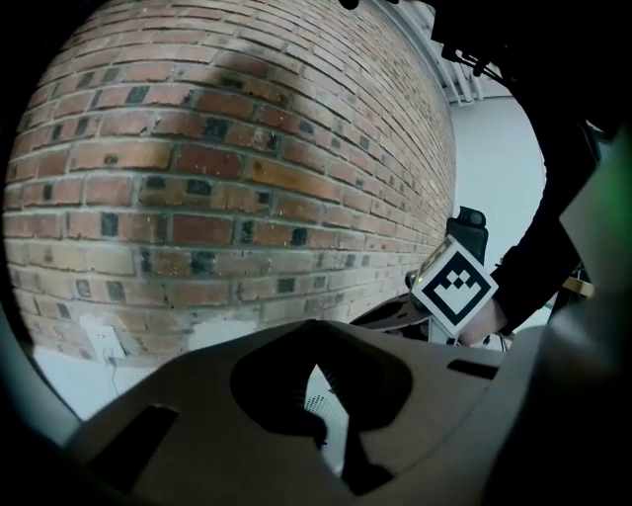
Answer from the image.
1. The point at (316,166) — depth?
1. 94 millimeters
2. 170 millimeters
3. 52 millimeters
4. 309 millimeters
4
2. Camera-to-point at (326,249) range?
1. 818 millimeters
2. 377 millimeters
2
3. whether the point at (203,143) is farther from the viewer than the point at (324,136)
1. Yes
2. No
2
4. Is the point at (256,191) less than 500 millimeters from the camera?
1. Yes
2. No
1
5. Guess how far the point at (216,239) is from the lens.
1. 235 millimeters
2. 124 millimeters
1
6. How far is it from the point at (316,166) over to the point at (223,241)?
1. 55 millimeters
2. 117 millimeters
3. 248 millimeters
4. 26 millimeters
3
